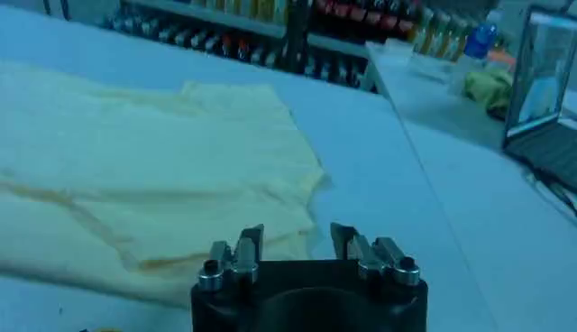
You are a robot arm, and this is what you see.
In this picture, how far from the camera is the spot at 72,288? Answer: 23.4 centimeters
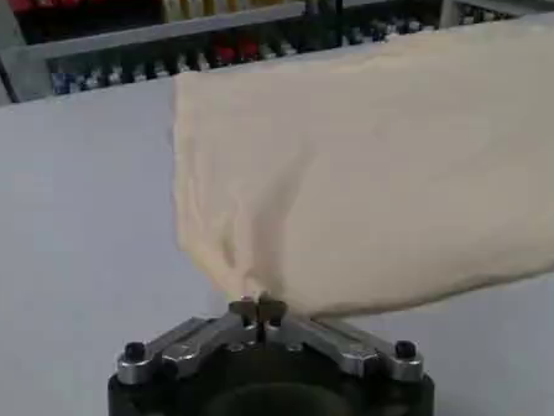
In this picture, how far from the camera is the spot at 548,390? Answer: 19.5 centimeters
